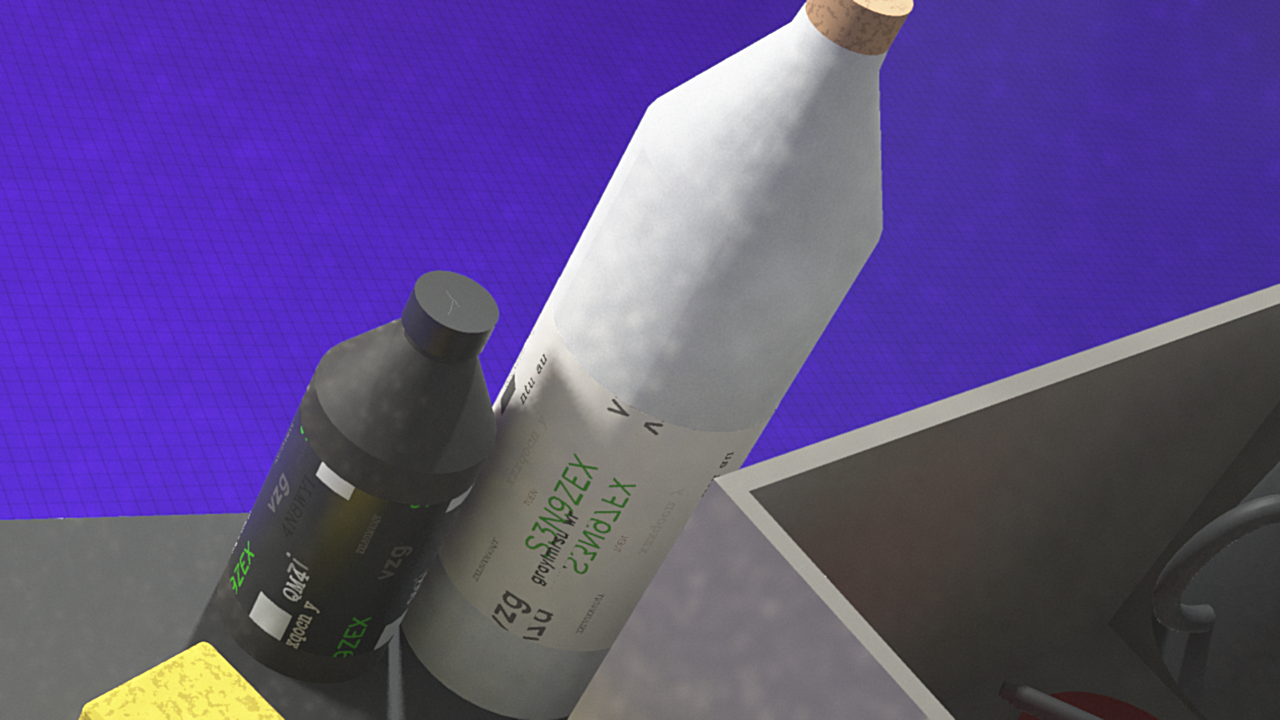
the bottle at pixel (660, 355) camera distance (centimetres): 84.5
measured depth of the surface at (491, 389) (centimetres): 209.8
3D distance between the bottle at pixel (660, 355) and the surface at (595, 645) (centimetres): 14.0
depth of the surface at (1136, 554) (centimetres): 108.6
